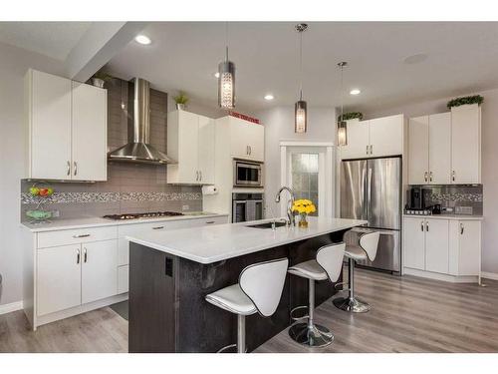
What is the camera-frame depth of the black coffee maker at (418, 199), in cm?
435.2
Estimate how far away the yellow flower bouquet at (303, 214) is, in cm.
277.0
